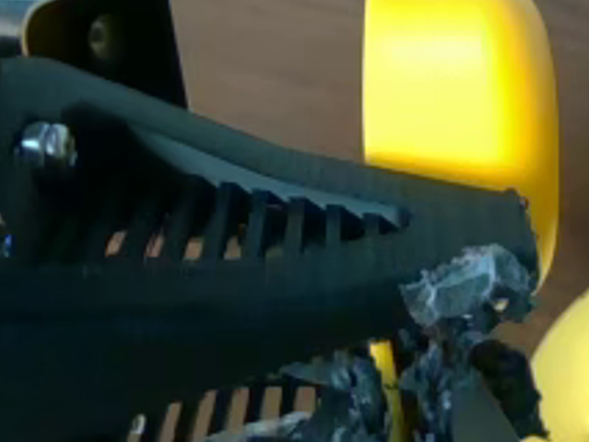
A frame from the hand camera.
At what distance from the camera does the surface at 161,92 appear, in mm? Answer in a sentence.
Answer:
The distance from the camera to the surface at 161,92 is 193mm.
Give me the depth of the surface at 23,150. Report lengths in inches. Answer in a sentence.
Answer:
From where the picture was taken, the surface at 23,150 is about 4.6in away.
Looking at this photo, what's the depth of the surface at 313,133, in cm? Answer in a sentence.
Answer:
The distance between the lens and the surface at 313,133 is 50.0cm.
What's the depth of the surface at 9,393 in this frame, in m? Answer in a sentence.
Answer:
Seen from the camera, the surface at 9,393 lies at a depth of 0.088m.
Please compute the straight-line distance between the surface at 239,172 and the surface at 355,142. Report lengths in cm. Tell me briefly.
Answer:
Straight-line distance, the surface at 239,172 to the surface at 355,142: 36.9cm.
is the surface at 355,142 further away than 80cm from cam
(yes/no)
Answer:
No.
